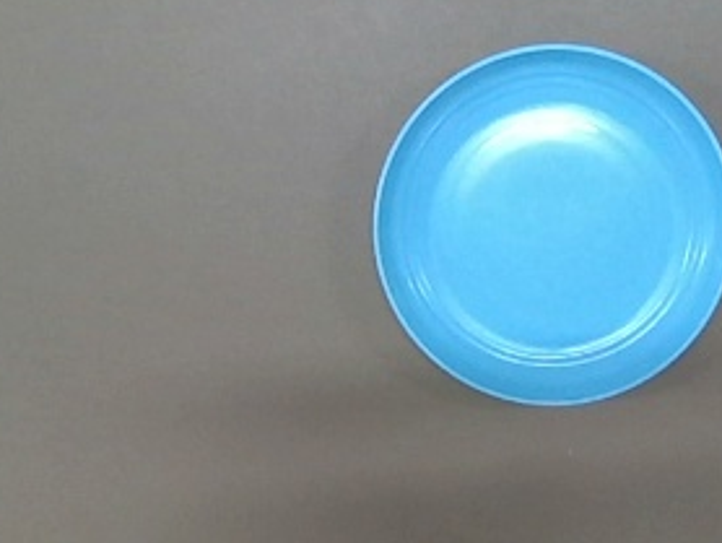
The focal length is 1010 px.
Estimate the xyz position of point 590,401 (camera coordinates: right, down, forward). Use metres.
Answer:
(0.134, 0.076, 0.576)

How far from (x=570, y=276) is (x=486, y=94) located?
111 mm

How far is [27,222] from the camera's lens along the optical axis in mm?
604

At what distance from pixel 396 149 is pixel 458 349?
117mm

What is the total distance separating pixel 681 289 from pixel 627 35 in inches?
5.64

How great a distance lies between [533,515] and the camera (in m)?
0.590

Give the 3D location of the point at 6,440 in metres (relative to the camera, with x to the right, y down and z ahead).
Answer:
(-0.216, 0.104, 0.625)

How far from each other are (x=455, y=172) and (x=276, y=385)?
16.4 cm

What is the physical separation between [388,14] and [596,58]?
0.385 feet

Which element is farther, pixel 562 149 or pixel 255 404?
pixel 255 404

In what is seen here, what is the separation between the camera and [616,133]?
0.548 meters

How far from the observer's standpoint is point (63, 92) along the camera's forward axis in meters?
0.590

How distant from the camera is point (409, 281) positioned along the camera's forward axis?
563 mm

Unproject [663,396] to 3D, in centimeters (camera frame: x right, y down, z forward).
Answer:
(17.6, 7.2, 57.1)

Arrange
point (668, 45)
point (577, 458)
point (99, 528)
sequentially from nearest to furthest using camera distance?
1. point (668, 45)
2. point (577, 458)
3. point (99, 528)

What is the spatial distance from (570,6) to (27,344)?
37.2 centimetres

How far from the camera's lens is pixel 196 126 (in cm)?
58.4

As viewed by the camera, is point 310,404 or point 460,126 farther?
point 310,404

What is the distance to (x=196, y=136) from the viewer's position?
0.585 meters

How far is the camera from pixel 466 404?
58.6cm

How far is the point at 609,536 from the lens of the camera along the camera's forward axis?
1.922ft

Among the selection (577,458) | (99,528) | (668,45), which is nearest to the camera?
(668,45)

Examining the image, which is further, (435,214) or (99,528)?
(99,528)
